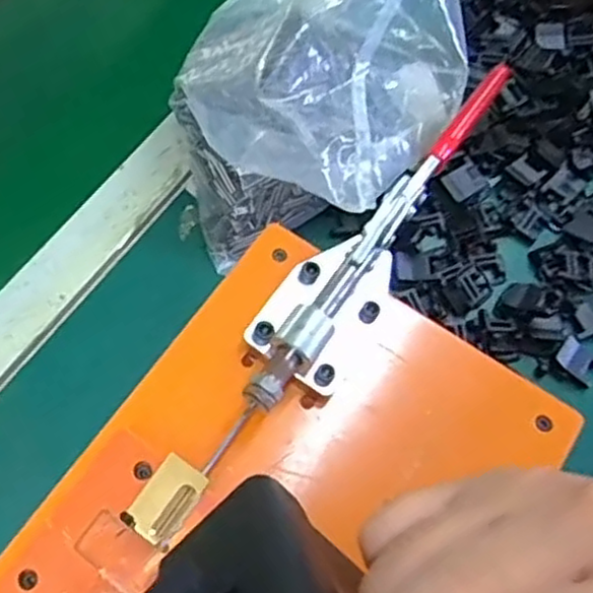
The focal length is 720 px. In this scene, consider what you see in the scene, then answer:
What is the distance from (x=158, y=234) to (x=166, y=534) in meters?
0.22

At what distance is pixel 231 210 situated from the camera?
1.444ft

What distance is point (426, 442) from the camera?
344 mm

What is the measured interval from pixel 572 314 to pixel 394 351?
0.519 feet

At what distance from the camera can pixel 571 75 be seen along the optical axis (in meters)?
0.53

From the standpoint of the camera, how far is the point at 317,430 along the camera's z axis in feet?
1.10

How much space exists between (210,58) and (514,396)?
0.25m

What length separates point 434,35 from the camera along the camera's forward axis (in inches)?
16.17

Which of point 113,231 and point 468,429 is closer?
point 468,429

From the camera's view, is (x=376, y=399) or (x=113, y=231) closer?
(x=376, y=399)

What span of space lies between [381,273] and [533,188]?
0.578ft

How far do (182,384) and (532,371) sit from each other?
0.739 feet

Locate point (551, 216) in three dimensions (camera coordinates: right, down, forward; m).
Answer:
(0.160, -0.051, 0.493)

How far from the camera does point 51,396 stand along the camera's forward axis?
399mm

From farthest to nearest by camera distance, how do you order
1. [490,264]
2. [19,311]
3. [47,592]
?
[490,264] → [19,311] → [47,592]

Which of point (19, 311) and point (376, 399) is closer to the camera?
point (376, 399)

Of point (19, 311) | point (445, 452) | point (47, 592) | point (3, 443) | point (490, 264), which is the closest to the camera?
point (47, 592)

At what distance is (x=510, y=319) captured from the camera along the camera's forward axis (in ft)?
1.49

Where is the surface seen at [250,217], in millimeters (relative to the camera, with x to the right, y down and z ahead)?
(-31, -47, 439)

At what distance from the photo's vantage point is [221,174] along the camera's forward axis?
0.43 meters

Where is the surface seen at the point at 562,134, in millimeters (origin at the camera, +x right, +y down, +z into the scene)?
(171, -107, 508)

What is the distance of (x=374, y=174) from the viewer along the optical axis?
35.4 cm

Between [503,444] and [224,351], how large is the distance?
0.445ft
